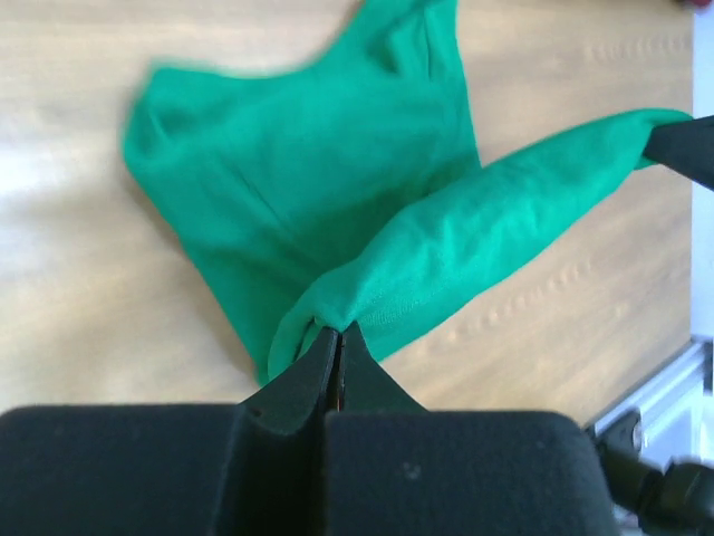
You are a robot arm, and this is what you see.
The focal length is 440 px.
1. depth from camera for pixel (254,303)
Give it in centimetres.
26.8 centimetres
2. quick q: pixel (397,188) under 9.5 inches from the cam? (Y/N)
N
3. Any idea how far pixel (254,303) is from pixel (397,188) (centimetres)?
12.8 centimetres
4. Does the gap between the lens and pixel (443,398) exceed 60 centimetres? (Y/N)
N
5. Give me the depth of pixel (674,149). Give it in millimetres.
203 millimetres
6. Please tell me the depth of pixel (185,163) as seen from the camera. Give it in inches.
9.3 inches
